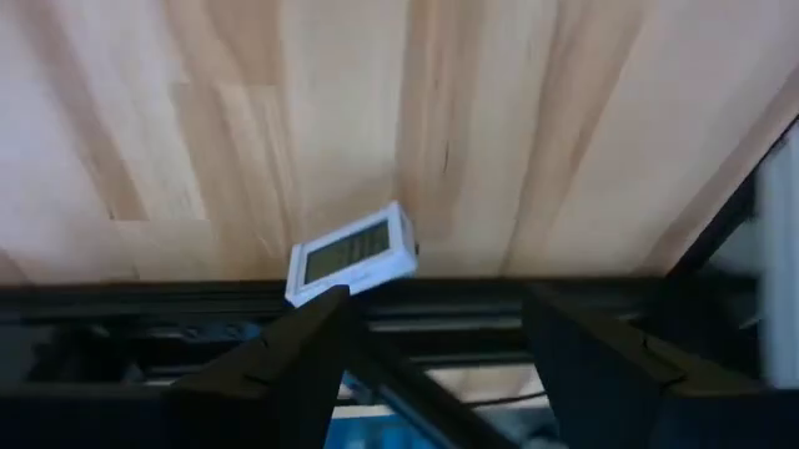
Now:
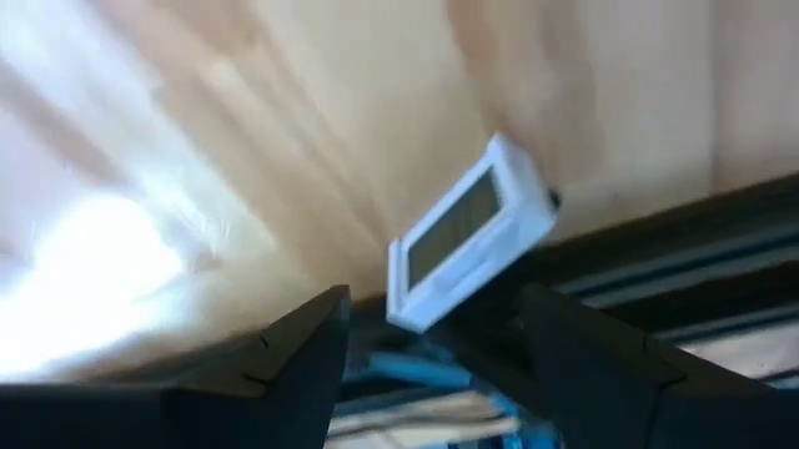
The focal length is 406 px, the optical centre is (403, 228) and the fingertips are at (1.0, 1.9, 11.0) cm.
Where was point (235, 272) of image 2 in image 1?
[153, 228]
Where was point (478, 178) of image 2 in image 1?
[376, 223]
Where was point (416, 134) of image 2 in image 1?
[348, 181]
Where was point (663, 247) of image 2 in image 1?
[466, 298]
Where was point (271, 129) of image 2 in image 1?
[251, 140]
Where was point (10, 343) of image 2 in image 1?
out of view
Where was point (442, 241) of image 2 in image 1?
[338, 255]
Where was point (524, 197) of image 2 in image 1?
[404, 246]
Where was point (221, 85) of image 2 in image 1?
[231, 102]
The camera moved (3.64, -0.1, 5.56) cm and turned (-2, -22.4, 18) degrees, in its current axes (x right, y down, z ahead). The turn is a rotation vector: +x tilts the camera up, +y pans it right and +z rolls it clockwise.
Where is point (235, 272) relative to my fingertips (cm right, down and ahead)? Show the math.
In image 1: (153, 228)
Lens distortion: small
With the camera's turn undone = (153, 228) rotated by (2, 22.4, -18) degrees = (343, 259)
Disparity in x = 343 - 235 = 108 px
Pixels from centre = 343 - 403 = -60 px
Depth = (focal length * move right - pixels from centre * move ahead) / disparity = (406 * 3.64 - (-60) * 5.56) / 108 = (1477.84 - (-333.6)) / 108 = 1811.44 / 108 = 16.8 cm
Right of the camera = (x - centre x) * depth / focal length = (235 - 403) * 16.8 / 406 = -7.0 cm
Down from the camera = (y - centre y) * depth / focal length = (272 - 228) * 16.8 / 406 = 1.8 cm
From the fingertips = (right, down, depth) - fingertips = (-7.0, 1.8, 16.8) - (1.0, 1.9, 11.0) = (-8.0, -0.1, 5.8) cm
Between the fingers? no
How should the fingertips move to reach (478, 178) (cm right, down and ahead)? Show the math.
In image 1: (376, 223)
Lens distortion: small
With the camera's turn undone = (376, 223) rotated by (2, 22.4, -18) degrees = (534, 191)
Disparity in x = 534 - 478 = 56 px
Pixels from centre = 534 - 403 = 131 px
Depth = (focal length * move right - pixels from centre * move ahead) / disparity = (406 * 3.64 - 131 * 5.56) / 56 = (1477.84 - 728.36) / 56 = 749.48 / 56 = 13.4 cm
Right of the camera = (x - centre x) * depth / focal length = (478 - 403) * 13.4 / 406 = 2.5 cm
Down from the camera = (y - centre y) * depth / focal length = (178 - 228) * 13.4 / 406 = -1.7 cm
From the fingertips = (right, down, depth) - fingertips = (2.5, -1.7, 13.4) - (1.0, 1.9, 11.0) = (1.5, -3.6, 2.4) cm
Between the fingers? no
